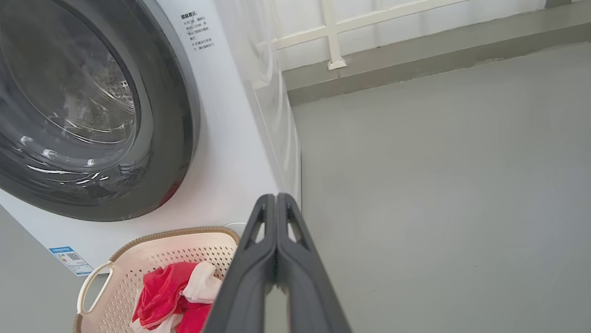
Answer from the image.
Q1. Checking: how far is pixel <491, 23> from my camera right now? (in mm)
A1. Approx. 1391 millimeters.

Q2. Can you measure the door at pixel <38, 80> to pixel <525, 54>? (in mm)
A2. Approx. 1547 millimeters.

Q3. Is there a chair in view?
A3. No, no chair.

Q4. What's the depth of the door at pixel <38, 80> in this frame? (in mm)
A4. Approx. 478 millimeters.

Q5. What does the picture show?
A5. A gripper points down toward a laundry basket holding red and white fabric, beside a white front-loading washing machine on a grey floor.

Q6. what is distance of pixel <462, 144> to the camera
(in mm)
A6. Approx. 892 millimeters.

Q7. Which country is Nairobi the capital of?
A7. Nairobi is the capital of Kenya.

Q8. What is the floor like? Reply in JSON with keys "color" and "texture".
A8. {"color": "grey", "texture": "smooth"}

